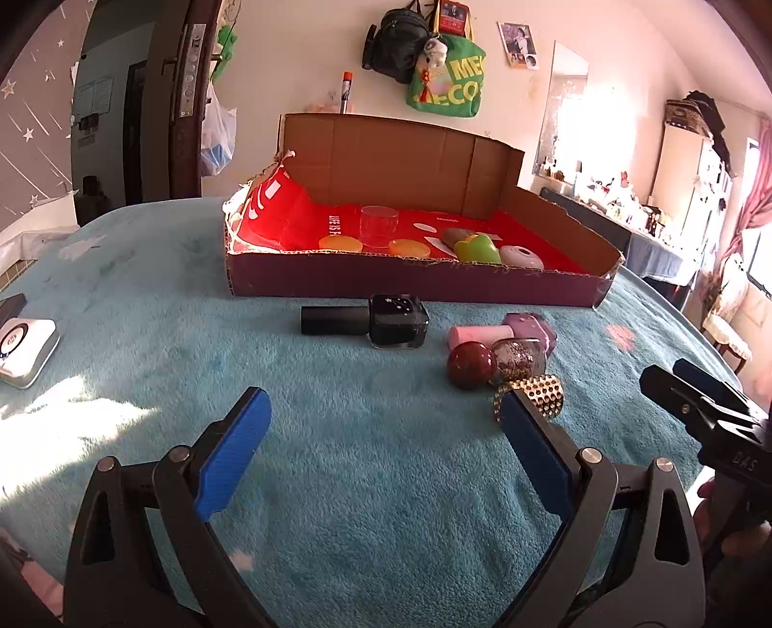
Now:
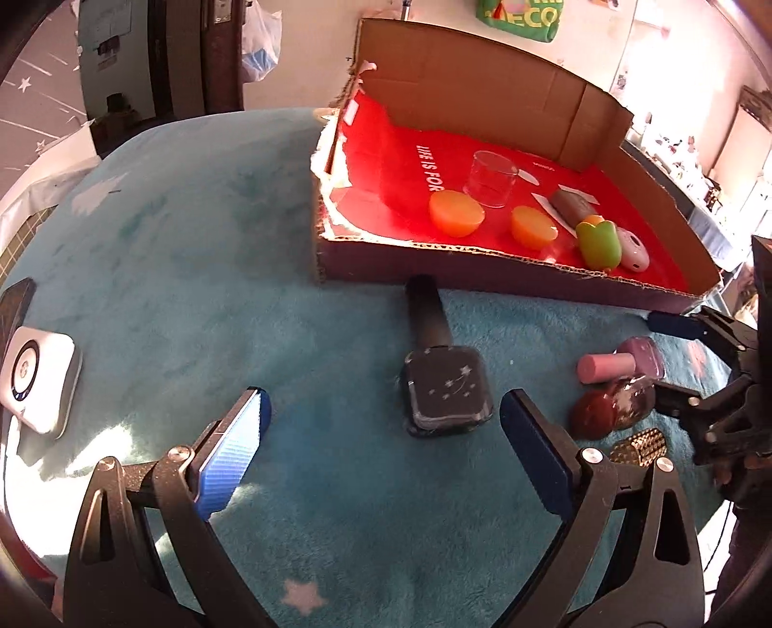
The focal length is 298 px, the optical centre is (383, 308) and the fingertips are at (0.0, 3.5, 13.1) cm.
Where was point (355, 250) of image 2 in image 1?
[248, 261]
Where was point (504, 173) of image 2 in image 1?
[384, 216]
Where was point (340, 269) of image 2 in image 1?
[242, 281]
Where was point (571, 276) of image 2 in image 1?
[417, 264]
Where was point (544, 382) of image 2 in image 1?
[415, 355]
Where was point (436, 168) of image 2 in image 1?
[340, 229]
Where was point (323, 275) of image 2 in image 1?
[232, 287]
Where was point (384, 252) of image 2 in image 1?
[268, 261]
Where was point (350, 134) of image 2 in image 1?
[268, 204]
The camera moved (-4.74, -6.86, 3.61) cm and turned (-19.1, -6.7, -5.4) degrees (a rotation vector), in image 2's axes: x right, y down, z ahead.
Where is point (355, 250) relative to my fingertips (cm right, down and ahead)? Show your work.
Match in image 1: (248, 261)
Lens distortion: small
With the camera's turn undone = (248, 261) rotated by (19.1, 6.7, 5.4) degrees = (285, 142)
Shift in y = 142 - 250 = -108 px
Pixels from centre = 142 - 308 = -166 px
Depth = (focal length * move down - pixels from centre * move ahead) / shift = (298 * (-6.86) - (-166) * 3.61) / (-108) = (-2044.28 - (-599.26)) / (-108) = -1445.02 / (-108) = 13.4 cm
Right of the camera = (x - centre x) * depth / focal length = (355 - 383) * 13.4 / 298 = -1.3 cm
Down from the camera = (y - centre y) * depth / focal length = (250 - 308) * 13.4 / 298 = -2.6 cm
From the fingertips = (right, down, depth) - fingertips = (-1.3, -2.6, 13.4) - (0.0, 3.5, 13.1) = (-1.3, -6.1, 0.3) cm
Between the fingers? no
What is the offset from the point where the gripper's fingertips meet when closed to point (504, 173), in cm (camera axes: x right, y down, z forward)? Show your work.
Match in image 1: (384, 216)
Lens distortion: too large to triangulate
Estimated depth ≈ 19.2 cm
Right of the camera ≈ 9.0 cm
Down from the camera ≈ -10.0 cm
From the fingertips = (right, down, depth) - fingertips = (9.0, -10.0, 19.2) - (0.0, 3.5, 13.1) = (9.0, -13.5, 6.1) cm
Between the fingers? no
